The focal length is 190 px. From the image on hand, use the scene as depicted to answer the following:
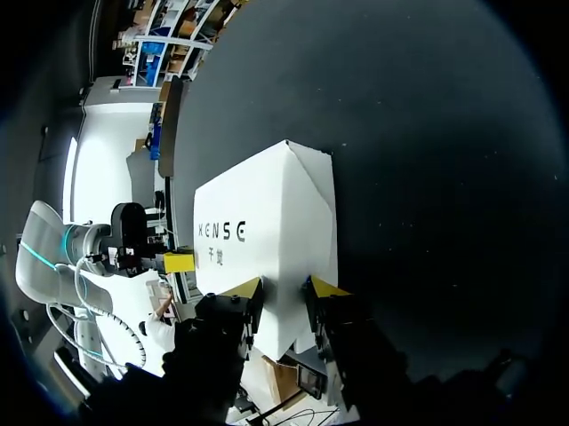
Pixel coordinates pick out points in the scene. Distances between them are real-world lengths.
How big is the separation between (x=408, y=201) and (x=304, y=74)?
13.7 cm

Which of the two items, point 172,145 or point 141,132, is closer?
point 172,145

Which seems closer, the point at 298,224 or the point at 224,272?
the point at 298,224

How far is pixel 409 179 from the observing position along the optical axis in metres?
0.09

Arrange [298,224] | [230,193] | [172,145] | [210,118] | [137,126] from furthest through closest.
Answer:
1. [137,126]
2. [172,145]
3. [210,118]
4. [230,193]
5. [298,224]

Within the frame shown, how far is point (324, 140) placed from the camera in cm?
12.7

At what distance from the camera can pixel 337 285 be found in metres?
0.12

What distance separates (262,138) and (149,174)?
3057 mm

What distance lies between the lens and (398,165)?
90mm

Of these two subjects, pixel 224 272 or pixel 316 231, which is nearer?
pixel 316 231

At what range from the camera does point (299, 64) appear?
0.14m

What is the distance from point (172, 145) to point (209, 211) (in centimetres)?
181.5

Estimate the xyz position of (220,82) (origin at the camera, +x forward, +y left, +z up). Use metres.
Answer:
(0.285, 0.130, 0.255)

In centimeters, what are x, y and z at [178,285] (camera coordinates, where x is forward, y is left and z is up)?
(113.3, 79.2, -52.6)

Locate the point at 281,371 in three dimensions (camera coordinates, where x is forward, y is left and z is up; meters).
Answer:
(0.857, 0.033, -0.983)

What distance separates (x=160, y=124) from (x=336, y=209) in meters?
2.43

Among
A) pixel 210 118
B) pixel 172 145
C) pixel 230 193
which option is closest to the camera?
pixel 230 193

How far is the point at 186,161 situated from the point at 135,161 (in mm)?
2892

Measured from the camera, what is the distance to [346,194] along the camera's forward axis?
11.8 centimetres

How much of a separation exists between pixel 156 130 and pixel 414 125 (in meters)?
2.39

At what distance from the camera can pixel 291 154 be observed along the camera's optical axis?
0.10 meters

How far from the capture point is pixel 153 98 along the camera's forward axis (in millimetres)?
2284

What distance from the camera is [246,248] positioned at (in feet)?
0.41
